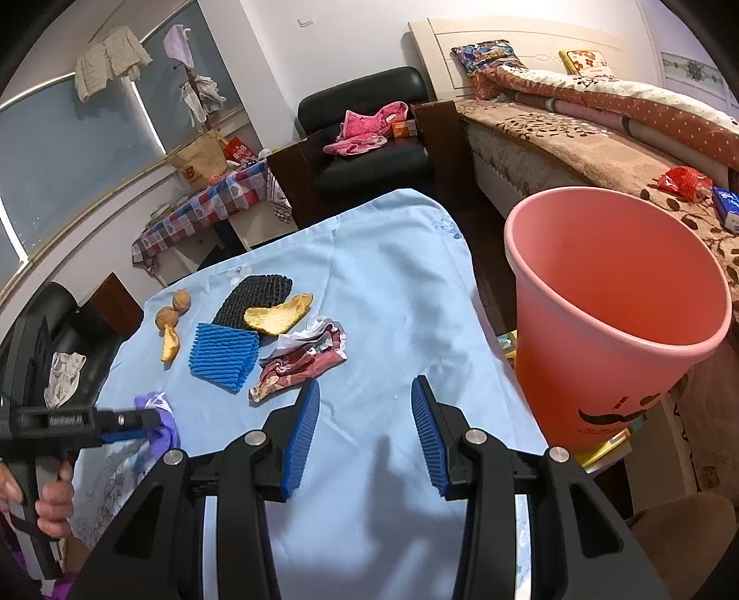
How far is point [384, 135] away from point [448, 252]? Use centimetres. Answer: 137.7
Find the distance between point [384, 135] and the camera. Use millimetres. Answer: 1318
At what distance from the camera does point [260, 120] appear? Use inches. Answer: 58.9
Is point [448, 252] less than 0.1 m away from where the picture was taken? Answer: No.
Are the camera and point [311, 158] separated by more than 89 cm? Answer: Yes.
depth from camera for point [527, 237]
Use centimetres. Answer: 22.6
